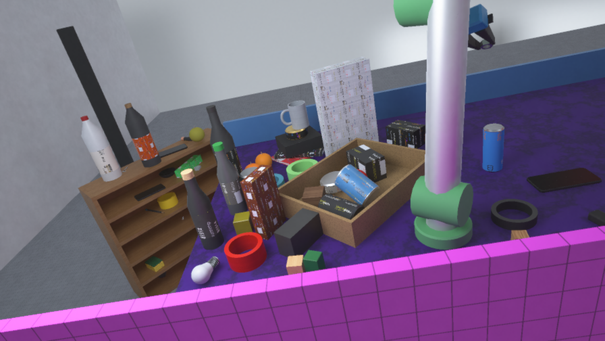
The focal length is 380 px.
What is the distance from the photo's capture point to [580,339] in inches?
17.70

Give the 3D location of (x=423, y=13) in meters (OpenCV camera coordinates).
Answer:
(0.236, -0.305, 0.737)

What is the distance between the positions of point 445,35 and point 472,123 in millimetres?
797

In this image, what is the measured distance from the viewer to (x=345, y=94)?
1259mm

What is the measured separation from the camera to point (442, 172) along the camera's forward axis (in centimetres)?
81.2

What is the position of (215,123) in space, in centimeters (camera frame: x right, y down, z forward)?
(-28.1, -15.1, 121.7)

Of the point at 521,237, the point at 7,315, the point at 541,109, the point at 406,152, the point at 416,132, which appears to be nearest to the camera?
the point at 521,237

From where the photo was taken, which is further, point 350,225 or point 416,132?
point 416,132

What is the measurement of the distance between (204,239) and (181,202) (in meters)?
1.076

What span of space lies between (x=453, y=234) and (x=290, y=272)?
1.244ft

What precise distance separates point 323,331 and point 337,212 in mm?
554

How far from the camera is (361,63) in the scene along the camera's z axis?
1.236 m

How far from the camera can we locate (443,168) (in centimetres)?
80.7

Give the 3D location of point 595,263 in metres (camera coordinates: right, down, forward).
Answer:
(0.307, 0.097, 0.396)

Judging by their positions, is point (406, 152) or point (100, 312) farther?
point (406, 152)

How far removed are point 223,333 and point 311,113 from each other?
4.144 ft

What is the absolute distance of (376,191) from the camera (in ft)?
3.400

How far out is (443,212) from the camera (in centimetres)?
82.5

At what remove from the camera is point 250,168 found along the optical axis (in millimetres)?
1163

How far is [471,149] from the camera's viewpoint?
4.083 ft

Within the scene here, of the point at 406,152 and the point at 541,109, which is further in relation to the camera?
the point at 541,109

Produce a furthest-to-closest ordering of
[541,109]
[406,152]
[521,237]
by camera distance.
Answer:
[541,109] → [406,152] → [521,237]

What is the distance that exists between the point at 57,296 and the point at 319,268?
205.8 centimetres
